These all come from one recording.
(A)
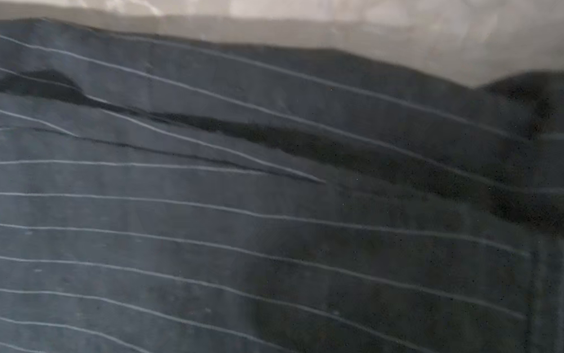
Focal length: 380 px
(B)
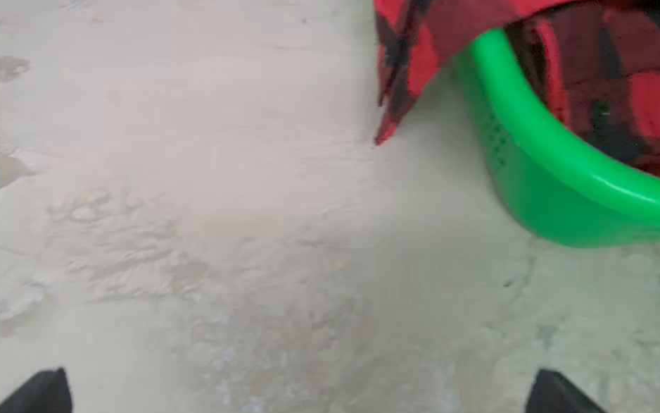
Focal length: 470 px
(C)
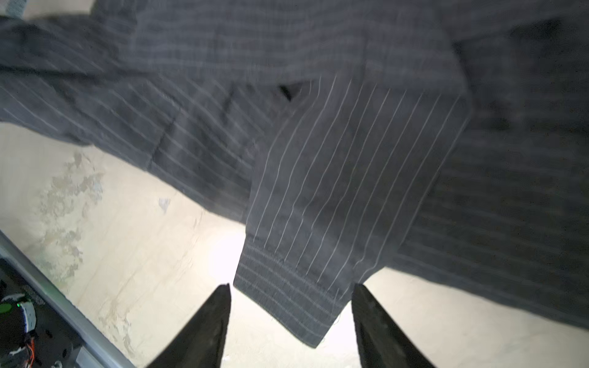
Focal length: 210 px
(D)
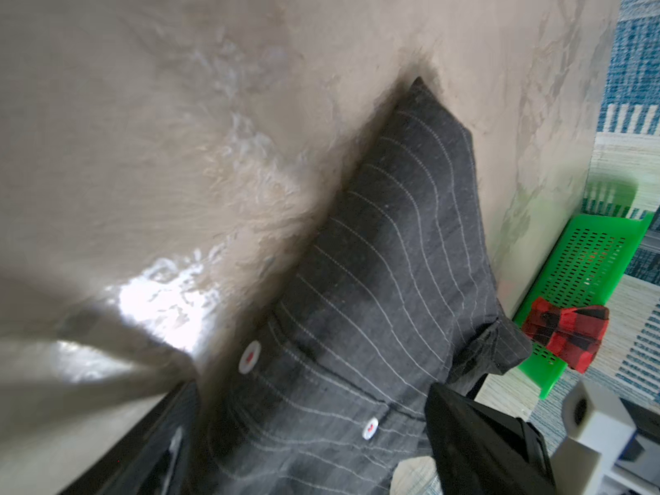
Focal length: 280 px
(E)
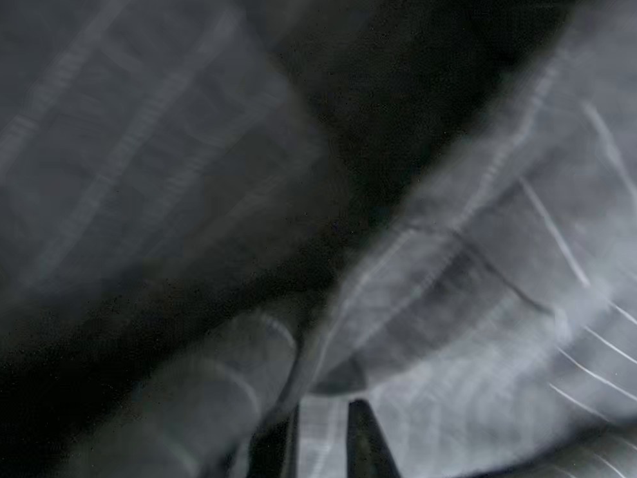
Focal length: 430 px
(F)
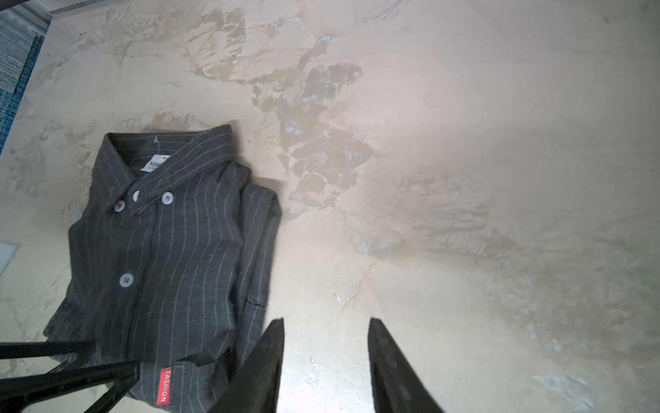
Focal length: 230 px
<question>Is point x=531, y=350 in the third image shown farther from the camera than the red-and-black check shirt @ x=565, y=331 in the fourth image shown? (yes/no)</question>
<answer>no</answer>
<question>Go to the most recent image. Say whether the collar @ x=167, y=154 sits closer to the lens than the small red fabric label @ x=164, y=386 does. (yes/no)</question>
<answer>no</answer>
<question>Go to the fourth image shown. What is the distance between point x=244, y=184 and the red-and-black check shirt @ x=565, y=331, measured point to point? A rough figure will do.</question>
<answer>25 inches</answer>
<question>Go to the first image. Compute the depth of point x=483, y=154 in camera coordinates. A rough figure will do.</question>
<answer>4 inches</answer>
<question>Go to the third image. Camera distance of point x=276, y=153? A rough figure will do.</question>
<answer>7 inches</answer>
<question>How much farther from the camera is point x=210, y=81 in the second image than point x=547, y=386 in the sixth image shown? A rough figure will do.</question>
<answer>6 inches</answer>
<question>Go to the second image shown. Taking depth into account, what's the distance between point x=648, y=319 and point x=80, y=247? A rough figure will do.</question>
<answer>11 inches</answer>
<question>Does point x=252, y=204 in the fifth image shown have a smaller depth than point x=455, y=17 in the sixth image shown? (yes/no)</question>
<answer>yes</answer>
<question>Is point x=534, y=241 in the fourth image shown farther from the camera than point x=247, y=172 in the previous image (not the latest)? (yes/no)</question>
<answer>yes</answer>
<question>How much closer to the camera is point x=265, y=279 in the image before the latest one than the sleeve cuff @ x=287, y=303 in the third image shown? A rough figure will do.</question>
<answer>4 inches</answer>
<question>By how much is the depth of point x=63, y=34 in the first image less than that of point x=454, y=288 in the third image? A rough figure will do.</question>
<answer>1 inch</answer>
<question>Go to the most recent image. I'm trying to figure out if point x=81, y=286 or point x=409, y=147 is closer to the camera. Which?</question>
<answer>point x=409, y=147</answer>
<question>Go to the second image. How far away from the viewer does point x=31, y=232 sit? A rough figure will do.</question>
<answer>10 inches</answer>
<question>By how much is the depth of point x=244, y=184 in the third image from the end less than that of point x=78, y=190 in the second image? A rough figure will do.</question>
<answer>7 inches</answer>
